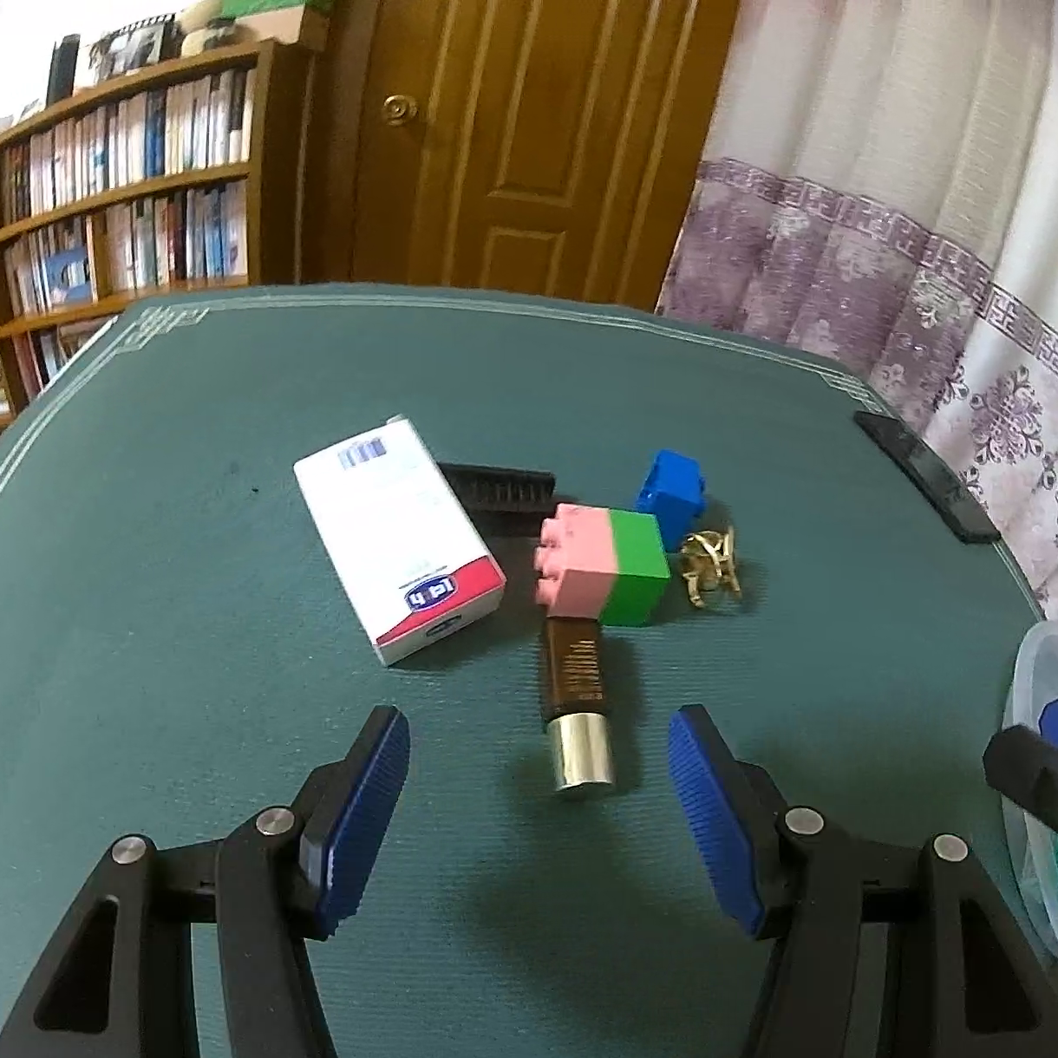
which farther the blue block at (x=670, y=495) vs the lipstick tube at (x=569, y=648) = The blue block.
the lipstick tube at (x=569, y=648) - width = 2.0 centimeters.
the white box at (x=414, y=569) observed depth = 16.7 centimeters.
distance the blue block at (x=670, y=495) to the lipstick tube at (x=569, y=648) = 8.4 centimeters.
